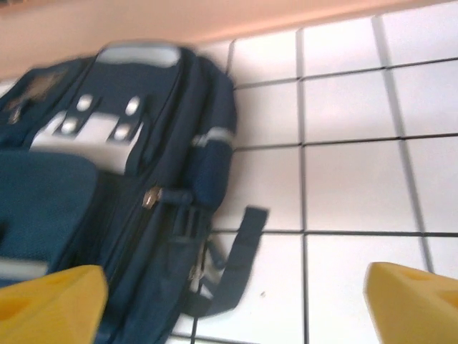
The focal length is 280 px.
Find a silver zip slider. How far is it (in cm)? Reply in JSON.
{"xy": [152, 196], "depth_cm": 24.4}
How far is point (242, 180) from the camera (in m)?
0.317
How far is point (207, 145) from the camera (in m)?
0.278
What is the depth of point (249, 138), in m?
0.341
